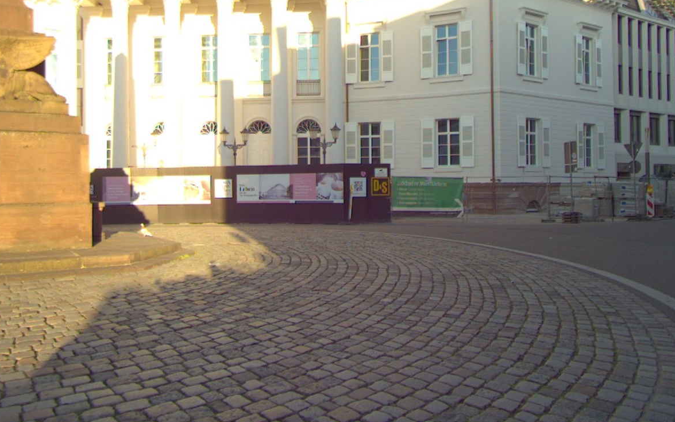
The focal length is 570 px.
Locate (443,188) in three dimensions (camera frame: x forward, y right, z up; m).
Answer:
(26.17, 4.72, 1.00)

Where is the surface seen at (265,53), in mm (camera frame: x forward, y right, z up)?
(33779, -4432, 9207)

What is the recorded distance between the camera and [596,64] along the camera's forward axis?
123ft

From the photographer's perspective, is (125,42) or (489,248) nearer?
(489,248)

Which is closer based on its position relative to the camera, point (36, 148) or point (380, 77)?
point (36, 148)

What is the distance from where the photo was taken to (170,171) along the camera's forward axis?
25.6 metres

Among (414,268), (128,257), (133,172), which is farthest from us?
(133,172)

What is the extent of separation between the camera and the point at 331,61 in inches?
1185

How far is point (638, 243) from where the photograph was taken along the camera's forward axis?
14619 mm

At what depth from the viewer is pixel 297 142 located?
34280 mm

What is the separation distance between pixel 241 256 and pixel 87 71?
28.7 meters

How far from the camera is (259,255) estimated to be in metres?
9.95

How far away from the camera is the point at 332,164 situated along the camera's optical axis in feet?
80.7

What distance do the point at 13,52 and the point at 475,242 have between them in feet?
33.0

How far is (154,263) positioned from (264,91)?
2648 centimetres

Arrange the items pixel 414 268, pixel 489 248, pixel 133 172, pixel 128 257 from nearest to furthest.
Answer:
1. pixel 128 257
2. pixel 414 268
3. pixel 489 248
4. pixel 133 172

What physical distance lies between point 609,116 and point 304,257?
34.6m

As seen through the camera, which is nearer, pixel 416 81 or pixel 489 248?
pixel 489 248

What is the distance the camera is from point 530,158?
34.4 metres

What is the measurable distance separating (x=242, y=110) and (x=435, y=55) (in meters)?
11.8

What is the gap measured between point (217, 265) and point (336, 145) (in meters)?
22.0

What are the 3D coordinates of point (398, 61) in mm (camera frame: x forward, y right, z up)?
(33675, 3565, 8543)

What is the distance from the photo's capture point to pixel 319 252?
1050 centimetres
